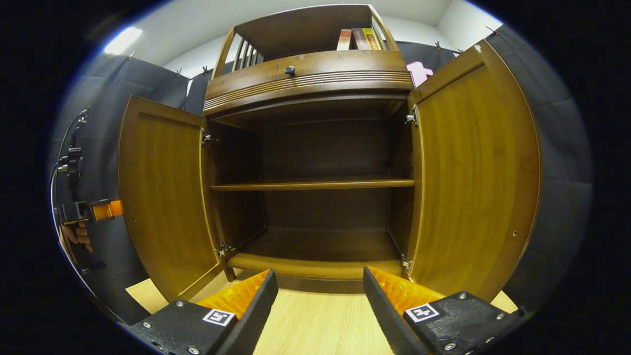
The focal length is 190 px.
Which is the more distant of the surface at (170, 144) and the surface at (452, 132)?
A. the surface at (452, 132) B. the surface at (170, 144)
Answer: B
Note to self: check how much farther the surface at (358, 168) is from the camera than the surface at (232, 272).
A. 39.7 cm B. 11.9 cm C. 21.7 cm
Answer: C
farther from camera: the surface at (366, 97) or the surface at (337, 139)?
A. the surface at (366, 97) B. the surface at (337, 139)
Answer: B
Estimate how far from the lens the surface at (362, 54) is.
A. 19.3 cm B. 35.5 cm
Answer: B
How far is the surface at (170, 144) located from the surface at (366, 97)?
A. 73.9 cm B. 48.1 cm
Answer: B
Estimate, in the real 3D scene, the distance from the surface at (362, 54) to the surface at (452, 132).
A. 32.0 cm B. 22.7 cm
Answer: A
